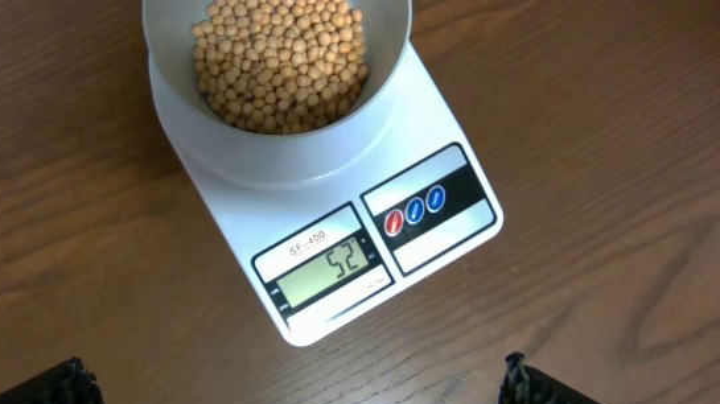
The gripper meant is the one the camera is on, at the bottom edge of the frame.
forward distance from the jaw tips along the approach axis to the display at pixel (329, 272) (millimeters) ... 146
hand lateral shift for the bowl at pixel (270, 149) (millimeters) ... left: 14
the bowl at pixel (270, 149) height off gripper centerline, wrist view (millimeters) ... up: 19
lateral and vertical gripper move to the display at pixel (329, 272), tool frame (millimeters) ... right: 18; down: 56
